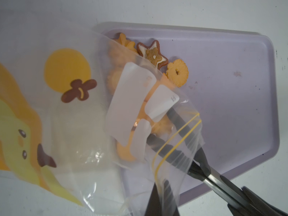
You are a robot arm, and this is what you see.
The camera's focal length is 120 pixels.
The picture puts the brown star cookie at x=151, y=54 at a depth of 0.188 m.
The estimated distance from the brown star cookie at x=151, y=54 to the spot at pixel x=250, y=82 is 0.247 m.
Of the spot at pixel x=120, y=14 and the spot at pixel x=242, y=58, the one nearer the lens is the spot at pixel x=120, y=14.
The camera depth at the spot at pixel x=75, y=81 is 0.162 m.
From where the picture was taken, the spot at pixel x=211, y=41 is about 0.234 m away.
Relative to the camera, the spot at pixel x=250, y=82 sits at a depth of 0.263 m.
